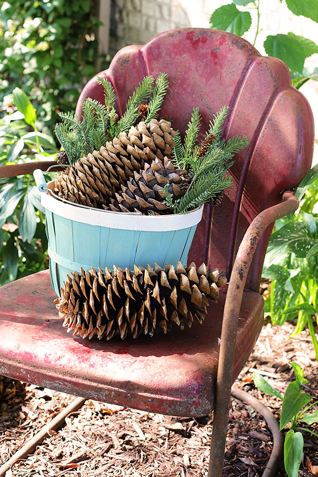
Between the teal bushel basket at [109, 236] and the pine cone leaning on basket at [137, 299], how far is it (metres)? 0.13 m
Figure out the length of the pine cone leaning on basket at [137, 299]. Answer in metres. 0.31 m
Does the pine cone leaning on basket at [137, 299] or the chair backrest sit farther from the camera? the chair backrest
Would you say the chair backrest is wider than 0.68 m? no
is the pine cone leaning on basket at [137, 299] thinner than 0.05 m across no
